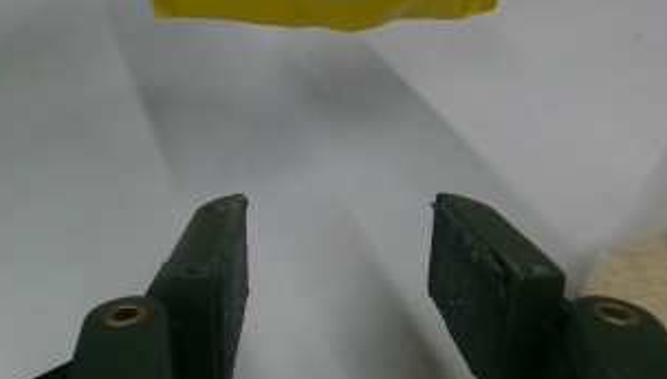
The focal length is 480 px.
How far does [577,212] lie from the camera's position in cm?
14.3

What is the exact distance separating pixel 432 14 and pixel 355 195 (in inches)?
2.39

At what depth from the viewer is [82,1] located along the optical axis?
0.267 m

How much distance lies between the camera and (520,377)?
7.5cm

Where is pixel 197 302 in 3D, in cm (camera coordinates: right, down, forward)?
(-2.1, 1.7, 7.1)

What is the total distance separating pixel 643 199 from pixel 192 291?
0.436 ft

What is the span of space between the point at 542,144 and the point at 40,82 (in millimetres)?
224

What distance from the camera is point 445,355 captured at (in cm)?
12.2

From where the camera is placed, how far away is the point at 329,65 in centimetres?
20.2

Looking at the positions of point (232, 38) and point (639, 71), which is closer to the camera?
point (639, 71)

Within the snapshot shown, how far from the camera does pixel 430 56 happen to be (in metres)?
0.197

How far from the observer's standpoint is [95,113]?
0.206 metres

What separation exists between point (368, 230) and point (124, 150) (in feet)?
0.349

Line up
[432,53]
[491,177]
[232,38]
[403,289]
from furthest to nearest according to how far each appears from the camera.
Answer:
[232,38]
[432,53]
[491,177]
[403,289]

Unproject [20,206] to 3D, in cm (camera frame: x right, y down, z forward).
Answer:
(-12.1, 0.6, 17.7)

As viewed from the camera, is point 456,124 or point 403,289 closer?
point 403,289

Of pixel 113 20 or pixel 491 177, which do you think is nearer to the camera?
pixel 491 177

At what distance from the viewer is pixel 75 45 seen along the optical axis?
242 mm

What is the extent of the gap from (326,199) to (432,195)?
0.111ft

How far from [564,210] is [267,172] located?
9.6 centimetres

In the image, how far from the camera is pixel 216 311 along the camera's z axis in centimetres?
7.4

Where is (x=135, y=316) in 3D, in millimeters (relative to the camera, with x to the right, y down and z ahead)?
(-29, 19, 68)

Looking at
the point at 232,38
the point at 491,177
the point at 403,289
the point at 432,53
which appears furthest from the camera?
the point at 232,38
